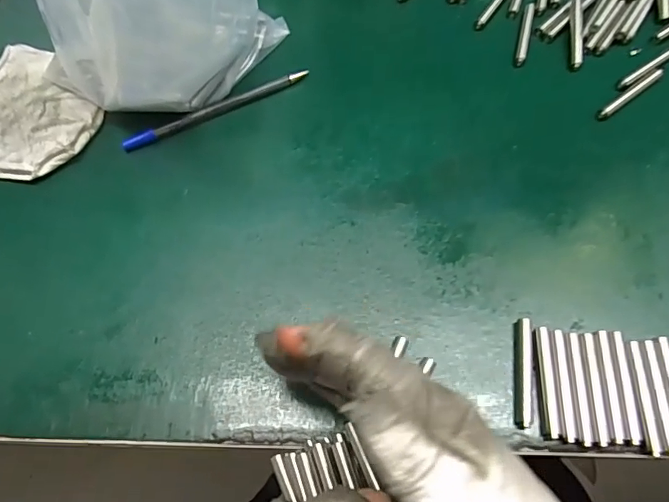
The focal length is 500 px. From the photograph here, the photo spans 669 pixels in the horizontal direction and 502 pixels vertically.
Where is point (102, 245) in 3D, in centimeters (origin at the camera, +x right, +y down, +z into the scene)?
(-15.1, -0.4, 31.6)

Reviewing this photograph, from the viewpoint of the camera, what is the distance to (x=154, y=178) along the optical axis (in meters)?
0.340

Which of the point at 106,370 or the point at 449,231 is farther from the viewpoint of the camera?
the point at 449,231

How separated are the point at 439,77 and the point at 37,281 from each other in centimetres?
31.0

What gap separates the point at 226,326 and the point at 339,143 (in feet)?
0.481

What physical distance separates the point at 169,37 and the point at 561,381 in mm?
315

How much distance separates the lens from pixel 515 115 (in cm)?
35.7

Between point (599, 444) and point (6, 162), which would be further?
point (6, 162)

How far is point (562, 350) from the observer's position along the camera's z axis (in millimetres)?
279

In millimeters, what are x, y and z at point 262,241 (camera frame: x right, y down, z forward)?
(-46, -6, 317)

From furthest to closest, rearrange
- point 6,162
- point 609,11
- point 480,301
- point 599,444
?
point 609,11 → point 6,162 → point 480,301 → point 599,444

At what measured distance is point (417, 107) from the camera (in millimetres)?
359

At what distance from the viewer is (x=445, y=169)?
0.336 m

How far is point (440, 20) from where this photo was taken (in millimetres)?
396

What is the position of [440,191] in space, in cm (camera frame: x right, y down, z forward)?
(6.9, -3.9, 32.8)

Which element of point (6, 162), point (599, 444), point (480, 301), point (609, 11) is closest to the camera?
point (599, 444)

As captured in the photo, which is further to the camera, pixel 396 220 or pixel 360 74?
pixel 360 74

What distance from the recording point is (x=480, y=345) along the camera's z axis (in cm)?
28.6

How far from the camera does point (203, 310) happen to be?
0.296m

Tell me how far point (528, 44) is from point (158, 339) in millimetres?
334

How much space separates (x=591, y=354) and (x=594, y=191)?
0.109 meters

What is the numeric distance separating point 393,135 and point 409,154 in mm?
19

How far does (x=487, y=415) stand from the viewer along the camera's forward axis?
0.269 m
